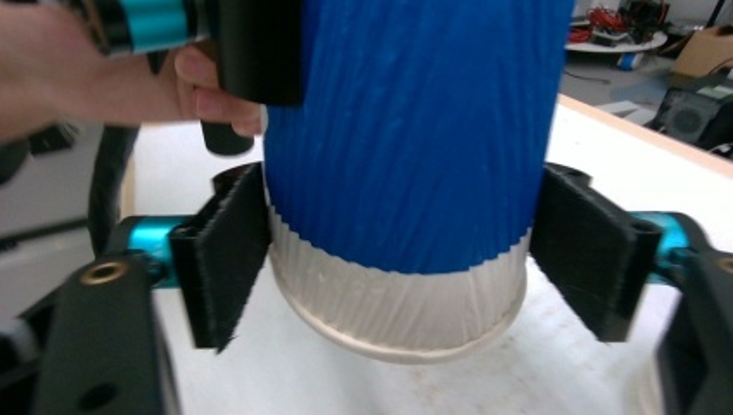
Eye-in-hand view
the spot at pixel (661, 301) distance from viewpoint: 9.6 inches.
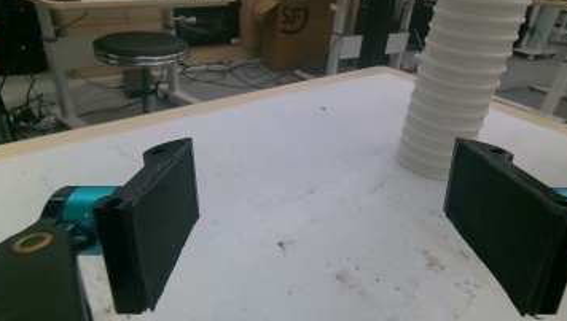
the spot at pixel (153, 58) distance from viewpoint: 44.9 inches.
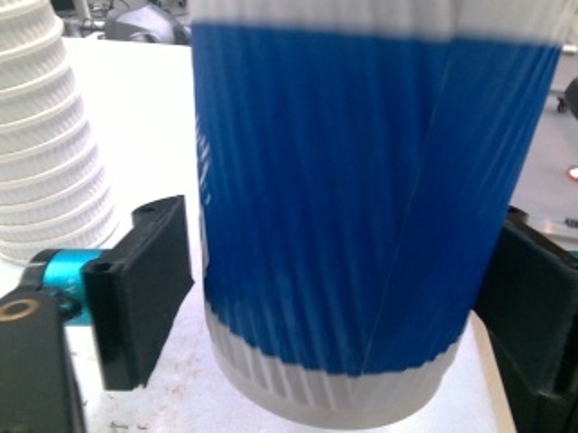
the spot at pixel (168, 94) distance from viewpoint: 15.8 inches.
